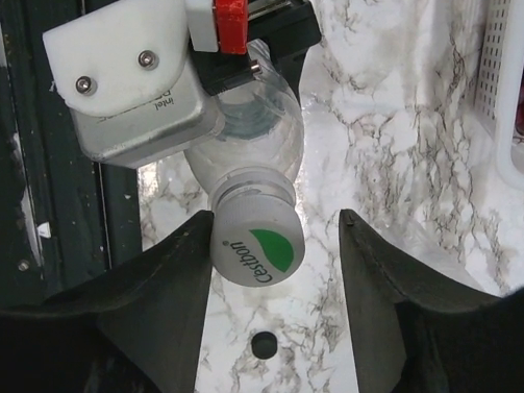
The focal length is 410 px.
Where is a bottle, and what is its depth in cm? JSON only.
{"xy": [247, 166], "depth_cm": 15.3}
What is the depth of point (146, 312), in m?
0.076
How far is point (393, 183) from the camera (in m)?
0.426
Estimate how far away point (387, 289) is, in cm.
7.7
